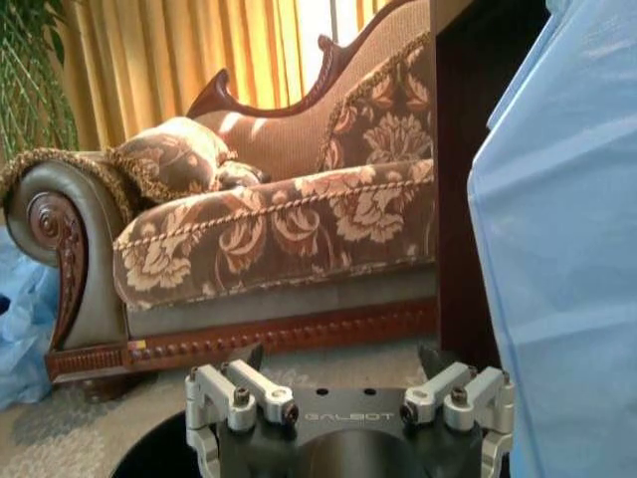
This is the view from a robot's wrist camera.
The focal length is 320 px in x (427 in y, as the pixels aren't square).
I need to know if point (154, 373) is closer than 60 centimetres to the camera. no
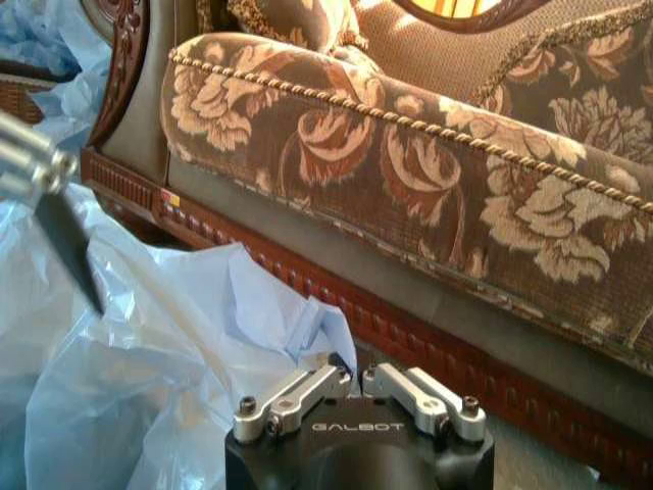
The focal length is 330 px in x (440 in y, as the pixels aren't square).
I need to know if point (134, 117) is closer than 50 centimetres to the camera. no
